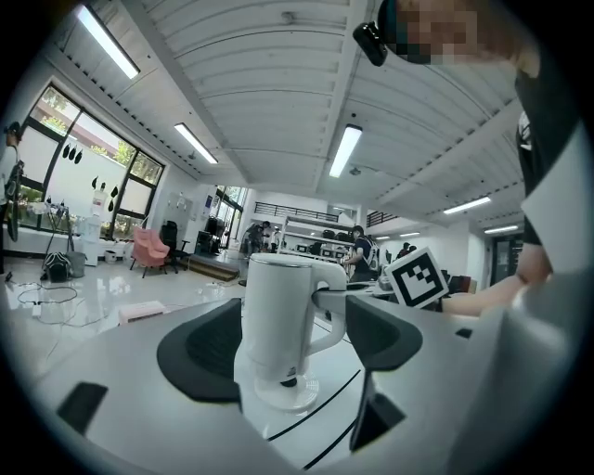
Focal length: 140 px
**What distance separates pixel (288,157) from the camera? Report lengths in feet. Use a full sentence.**
Pixel (288,157) appears at a camera distance of 8.6 feet.

**Report the depth value at pixel (343,243). Report lengths in feet. Use a full sentence.**
The picture puts pixel (343,243) at a depth of 10.5 feet.

**From pixel (288,157), how far is pixel (343,243)? Report lengths in feet. Use a full sentence.**
The straight-line distance between pixel (288,157) and pixel (343,243) is 7.5 feet.

**does the camera sit more than 8 feet from pixel (192,201)
Reply YES or NO.**
YES

**Could you estimate how far pixel (263,156) is from the camera? Report lengths in feet. Use a full sentence.**
The range from the camera to pixel (263,156) is 8.9 feet.

**What depth does the camera see pixel (270,159) at? Report lengths in feet. Use a full sentence.**
The camera is separated from pixel (270,159) by 9.1 feet.

**Could you figure out which of pixel (327,170) and pixel (277,150) is farther away? Use a full sentence.**
Of pixel (327,170) and pixel (277,150), the more distant from the viewpoint is pixel (327,170).

